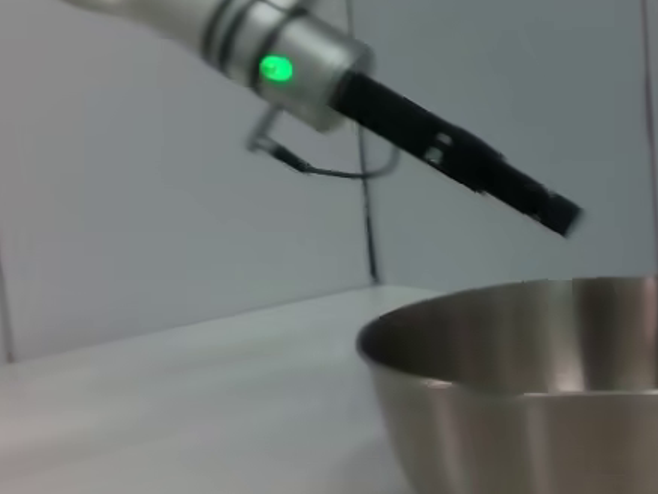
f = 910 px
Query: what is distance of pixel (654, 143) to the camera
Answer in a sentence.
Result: From the viewpoint of this photo, pixel (654, 143) is 71.9cm away.
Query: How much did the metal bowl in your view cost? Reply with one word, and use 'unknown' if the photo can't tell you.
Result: Unknown
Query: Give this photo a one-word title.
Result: Robotics
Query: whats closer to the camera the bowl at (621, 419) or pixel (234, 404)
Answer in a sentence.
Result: Of the bowl at (621, 419) and pixel (234, 404), the one in front from the camera's view is the bowl at (621, 419).
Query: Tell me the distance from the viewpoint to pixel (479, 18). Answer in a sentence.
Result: In this image, the depth of pixel (479, 18) is roughly 85.5cm.
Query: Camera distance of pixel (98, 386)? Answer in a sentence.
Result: Pixel (98, 386) has a depth from the camera of 74.2cm.
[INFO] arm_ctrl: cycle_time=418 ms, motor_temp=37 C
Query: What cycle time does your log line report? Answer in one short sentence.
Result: The log reports a cycle time of 418 ms.
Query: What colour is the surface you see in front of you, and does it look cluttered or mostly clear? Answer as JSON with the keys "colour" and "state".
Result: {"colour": "white", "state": "mostly clear"}
